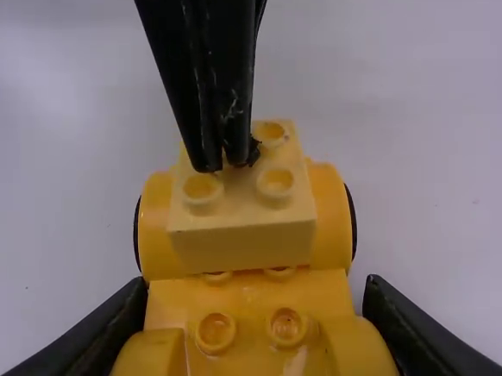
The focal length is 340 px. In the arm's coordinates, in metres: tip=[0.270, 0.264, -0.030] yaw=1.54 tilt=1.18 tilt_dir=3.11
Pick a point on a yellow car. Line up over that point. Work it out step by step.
Yellow car: at (246, 293)
Going straight down, the gripper lands at: (258, 296)
Offset right in the image ≈ -0.003 m
Offset up in the image ≈ -0.003 m
Image right, in the arm's axes = (cos(yaw), sin(yaw)) = (cos(1.54), sin(1.54)) = (0.031, 1.000)
Image up, in the arm's axes = (-sin(yaw), cos(yaw)) = (-1.000, 0.031)
Move = offset right × image right + offset up × image up = -0.003 × (0.031, 1.000) + (-0.003) × (-1.000, 0.031) = (0.003, -0.003) m
New position = tip + move = (0.270, 0.264) + (0.003, -0.003) = (0.273, 0.261) m
Length of the move = √(0.003² + (-0.003)²) = 0.004 m
Lined up already (within 0.02 m)? 0.004 < 0.02, so yes
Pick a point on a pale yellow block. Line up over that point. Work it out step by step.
Pale yellow block: at (242, 221)
Going straight down, the gripper lands at: (258, 296)
Offset right in the image ≈ -0.003 m
Offset up in the image ≈ 0.005 m
Image right, in the arm's axes = (cos(yaw), sin(yaw)) = (cos(1.54), sin(1.54)) = (0.031, 1.000)
Image up, in the arm's axes = (-sin(yaw), cos(yaw)) = (-1.000, 0.031)
Move = offset right × image right + offset up × image up = -0.003 × (0.031, 1.000) + 0.005 × (-1.000, 0.031) = (-0.005, -0.003) m
New position = tip + move = (0.270, 0.264) + (-0.005, -0.003) = (0.265, 0.261) m
Length of the move = √((-0.005)² + (-0.003)²) = 0.006 m
Lined up already (within 0.02 m)? 0.006 < 0.02, so yes
